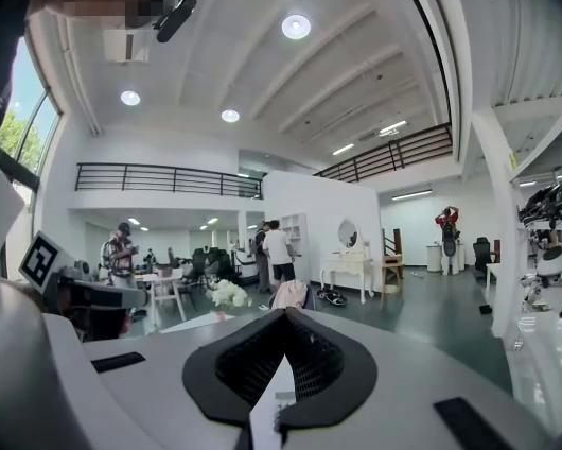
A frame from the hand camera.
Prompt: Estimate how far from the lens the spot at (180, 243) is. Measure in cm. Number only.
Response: 528.9

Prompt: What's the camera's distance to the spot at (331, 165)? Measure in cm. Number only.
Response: 825.4

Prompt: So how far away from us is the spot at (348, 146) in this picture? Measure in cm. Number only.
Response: 693.6

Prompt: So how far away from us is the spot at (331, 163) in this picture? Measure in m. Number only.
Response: 8.250

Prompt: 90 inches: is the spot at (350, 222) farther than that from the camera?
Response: yes

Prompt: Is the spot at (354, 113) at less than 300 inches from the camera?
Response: yes

